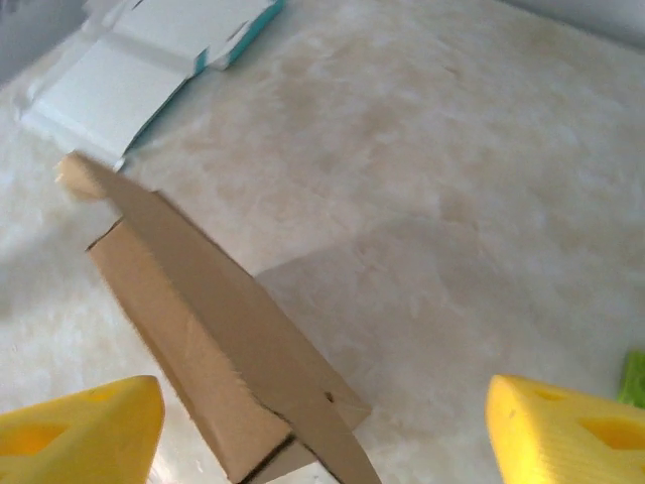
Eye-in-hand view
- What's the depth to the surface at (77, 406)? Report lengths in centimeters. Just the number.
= 7.4
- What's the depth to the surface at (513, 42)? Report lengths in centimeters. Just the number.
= 41.5
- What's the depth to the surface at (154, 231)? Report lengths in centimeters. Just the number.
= 17.3
